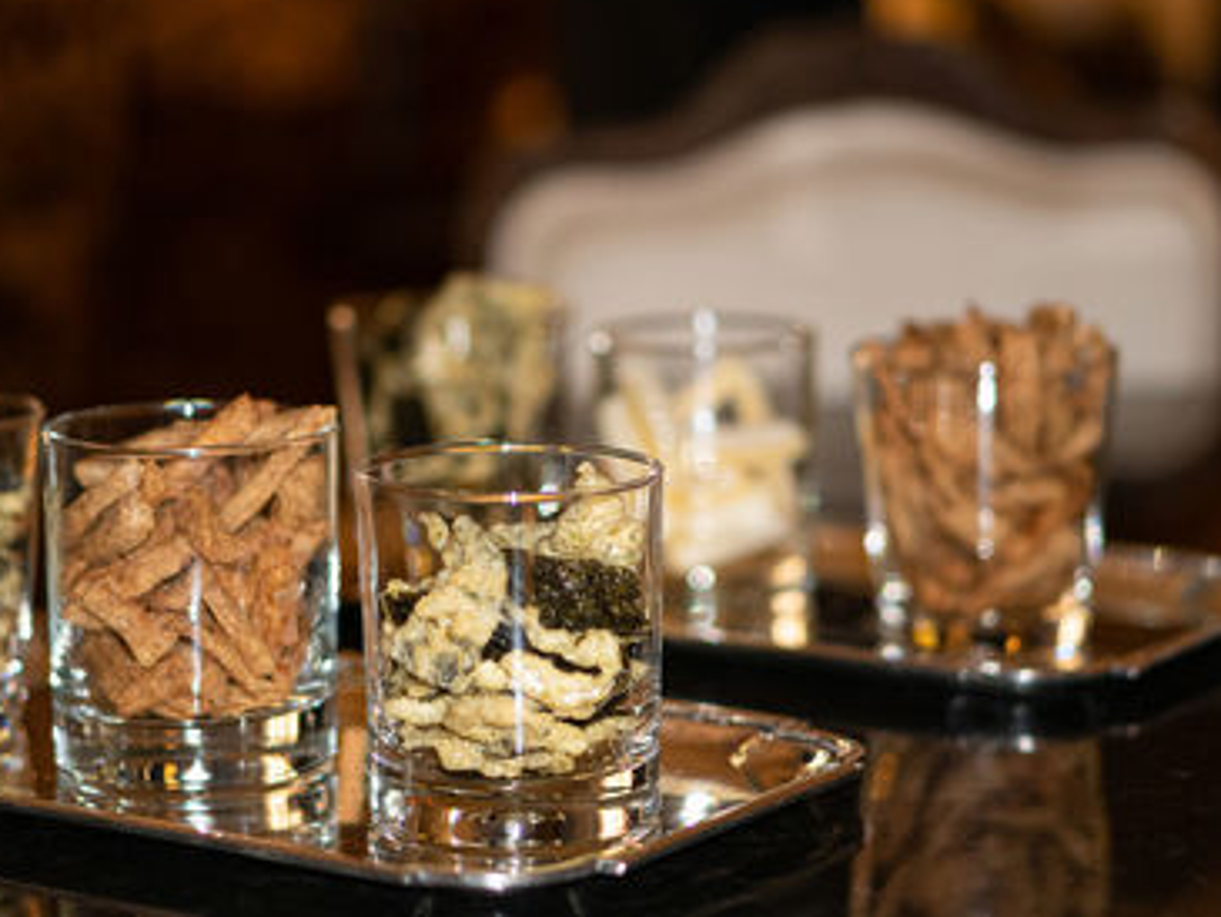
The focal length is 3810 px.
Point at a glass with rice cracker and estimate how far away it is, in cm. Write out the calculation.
Pixel: (510, 650)
Opposite edges: (510, 446), (510, 865)
Size in the image = 865 - 446 = 419 px
Actual size ≈ 10.4 cm
Distance from the camera = focal length × actual size / size in the image = 3810 × 10.4 / 419 = 94.6 cm
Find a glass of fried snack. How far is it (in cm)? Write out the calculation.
Pixel: (195, 607)
Opposite edges: (182, 403), (209, 824)
Size in the image = √((209 - 182)² + (824 - 403)²) = 422 px
Actual size ≈ 11.0 cm
Distance from the camera = focal length × actual size / size in the image = 3810 × 11.0 / 422 = 99.3 cm
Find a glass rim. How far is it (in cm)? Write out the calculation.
Pixel: (506, 493)
Opposite edges: (352, 473), (664, 470)
Size in the image = √((664 - 352)² + (473 - 470)²) = 312 px
Actual size ≈ 8.0 cm
Distance from the camera = focal length × actual size / size in the image = 3810 × 8.0 / 312 = 97.7 cm
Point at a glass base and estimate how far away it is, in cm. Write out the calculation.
Pixel: (506, 814)
Opposite edges: (372, 818), (657, 808)
Size in the image = √((657 - 372)² + (818 - 808)²) = 285 px
Actual size ≈ 7.1 cm
Distance from the camera = focal length × actual size / size in the image = 3810 × 7.1 / 285 = 94.9 cm
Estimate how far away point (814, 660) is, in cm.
117.1
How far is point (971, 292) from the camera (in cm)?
217.6
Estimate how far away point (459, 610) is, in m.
0.939
